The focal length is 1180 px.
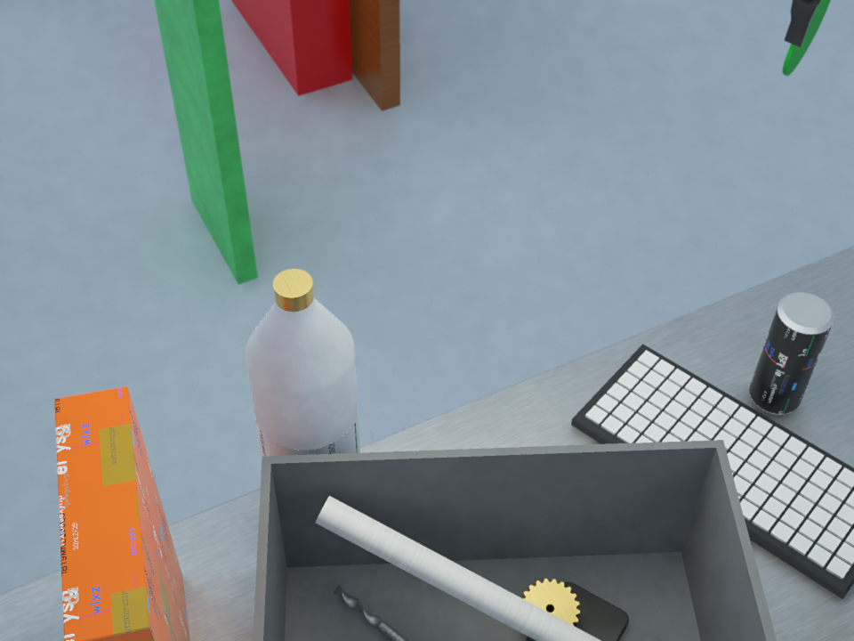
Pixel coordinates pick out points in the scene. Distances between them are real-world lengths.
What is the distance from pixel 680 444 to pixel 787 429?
0.254m

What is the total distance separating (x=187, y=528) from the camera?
1.109 metres

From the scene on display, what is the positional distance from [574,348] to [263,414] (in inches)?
53.88

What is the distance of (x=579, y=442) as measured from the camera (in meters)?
1.179

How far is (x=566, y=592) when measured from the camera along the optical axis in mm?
1024

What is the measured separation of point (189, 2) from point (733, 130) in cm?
135.7

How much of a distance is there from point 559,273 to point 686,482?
1413 millimetres

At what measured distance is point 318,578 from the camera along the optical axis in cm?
107.2

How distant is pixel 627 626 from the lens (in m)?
1.044

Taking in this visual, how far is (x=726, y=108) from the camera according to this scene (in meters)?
2.759

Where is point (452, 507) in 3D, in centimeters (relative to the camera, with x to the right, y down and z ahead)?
(2.2, 16.2, 101.8)

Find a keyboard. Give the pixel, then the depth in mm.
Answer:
[762, 456], 1150 mm

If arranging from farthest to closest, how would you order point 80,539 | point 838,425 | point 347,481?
point 838,425
point 347,481
point 80,539

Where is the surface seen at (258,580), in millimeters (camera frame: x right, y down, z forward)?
(-127, 195, 884)

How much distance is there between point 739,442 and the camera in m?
1.161

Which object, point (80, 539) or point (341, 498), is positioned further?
point (341, 498)

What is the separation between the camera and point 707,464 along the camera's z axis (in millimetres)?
987

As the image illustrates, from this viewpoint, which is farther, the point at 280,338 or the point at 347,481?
the point at 347,481
